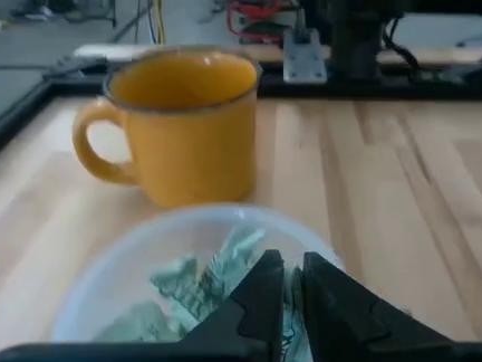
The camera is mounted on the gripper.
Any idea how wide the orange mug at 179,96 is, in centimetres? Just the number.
12.9

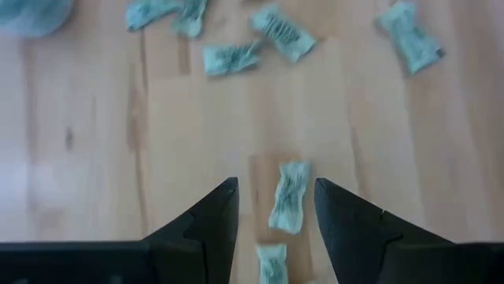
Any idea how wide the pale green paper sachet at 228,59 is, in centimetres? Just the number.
2.3

